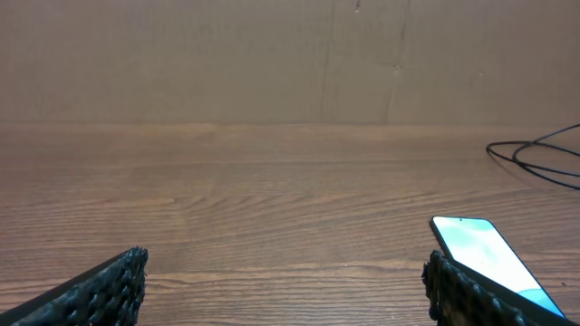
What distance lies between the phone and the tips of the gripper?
322 millimetres
